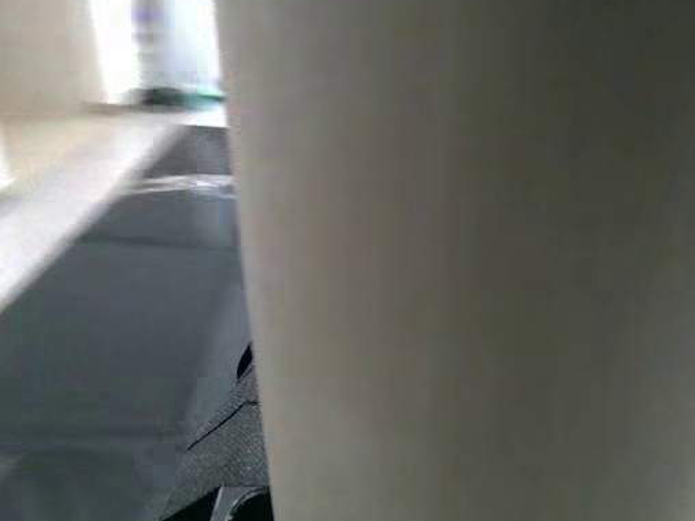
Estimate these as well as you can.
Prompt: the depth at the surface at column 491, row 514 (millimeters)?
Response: The depth is 54 millimeters.

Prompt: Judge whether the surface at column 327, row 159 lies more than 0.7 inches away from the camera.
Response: Yes

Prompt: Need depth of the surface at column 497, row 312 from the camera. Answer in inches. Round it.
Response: Depth: 2 inches.

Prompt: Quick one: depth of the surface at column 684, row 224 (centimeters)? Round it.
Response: Roughly 4 centimeters from the viewpoint.

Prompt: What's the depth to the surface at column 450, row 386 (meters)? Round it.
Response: The surface at column 450, row 386 sits about 0.05 meters away.

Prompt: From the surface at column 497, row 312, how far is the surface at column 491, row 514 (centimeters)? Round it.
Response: Estimated: 2 centimeters.

